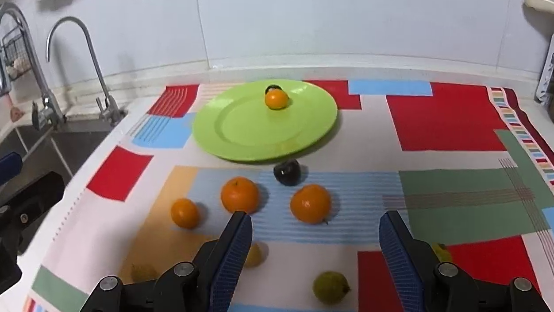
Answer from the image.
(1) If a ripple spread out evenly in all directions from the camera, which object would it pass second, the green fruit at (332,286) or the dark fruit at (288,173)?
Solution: the dark fruit
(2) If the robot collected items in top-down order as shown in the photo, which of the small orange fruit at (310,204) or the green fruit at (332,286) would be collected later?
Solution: the green fruit
